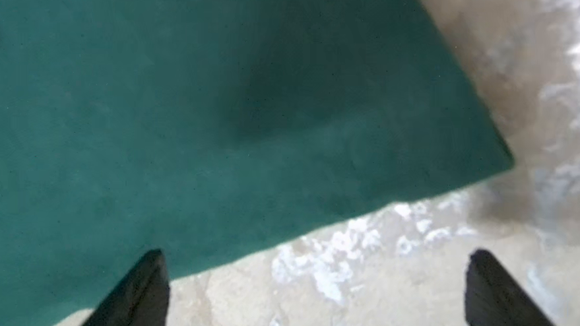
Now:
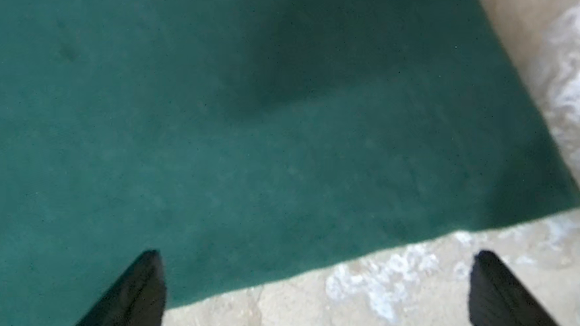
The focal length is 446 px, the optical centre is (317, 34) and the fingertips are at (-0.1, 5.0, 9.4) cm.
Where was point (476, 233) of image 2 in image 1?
[414, 204]
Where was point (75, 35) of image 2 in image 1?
out of view
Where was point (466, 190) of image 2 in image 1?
[399, 159]
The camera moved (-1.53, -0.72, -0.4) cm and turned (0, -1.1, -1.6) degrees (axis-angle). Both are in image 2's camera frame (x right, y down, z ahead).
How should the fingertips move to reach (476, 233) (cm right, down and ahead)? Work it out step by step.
Same point in image 1: (414, 204)
Lens distortion: small
Corrected for the turn = (414, 204) rotated by (0, 1.1, 1.6) degrees = (418, 208)
Shift in x = 418 - 476 = -58 px
Pixels from centre = 418 - 317 = 101 px
Depth = (focal length * move right - pixels from centre * move ahead) / shift = (446 * (-1.53) - 101 * (-0.4)) / (-58) = (-682.38 - (-40.4)) / (-58) = -641.98 / (-58) = 11.1 cm
Right of the camera ≈ 4.0 cm
Down from the camera ≈ 4.6 cm
From the fingertips = (right, down, depth) - fingertips = (4.0, 4.6, 11.1) - (-0.1, 5.0, 9.4) = (4.1, -0.4, 1.7) cm
Between the fingers? no
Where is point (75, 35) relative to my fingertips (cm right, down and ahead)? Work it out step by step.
Same point in image 1: out of view, so can't triangulate
Depth by eye ≈ 12.7 cm
Right of the camera = (x - centre x) * depth / focal length = (75 - 317) * 12.7 / 446 = -6.9 cm
Down from the camera = (y - centre y) * depth / focal length = (35 - 34) * 12.7 / 446 = 0.0 cm
From the fingertips = (right, down, depth) - fingertips = (-6.9, 0.0, 12.7) - (-0.1, 5.0, 9.4) = (-6.8, -5.0, 3.3) cm
Between the fingers? no
